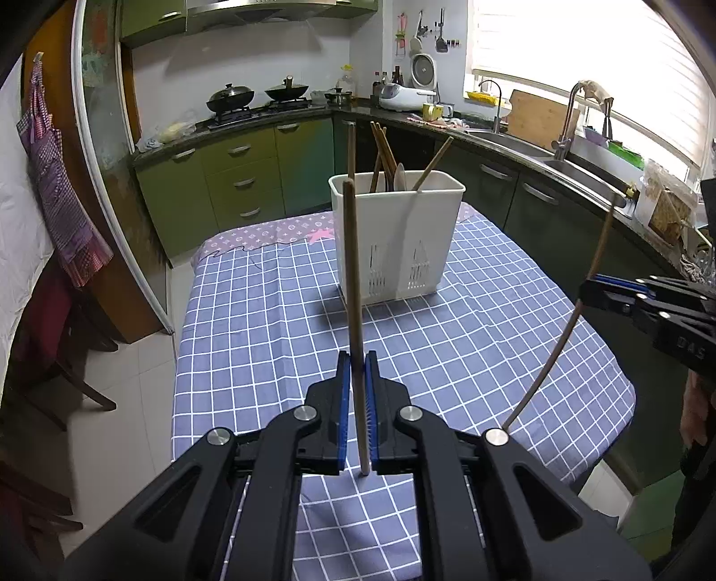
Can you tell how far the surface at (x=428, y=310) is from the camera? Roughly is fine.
About 0.36 m.
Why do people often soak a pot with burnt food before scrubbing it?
Soaking softens the stuck food so it comes off more easily.
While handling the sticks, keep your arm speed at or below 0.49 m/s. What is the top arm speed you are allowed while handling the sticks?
0.49 m/s
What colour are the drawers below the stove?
Green
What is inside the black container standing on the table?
The container is white; it holds sticks.
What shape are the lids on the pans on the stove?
Round
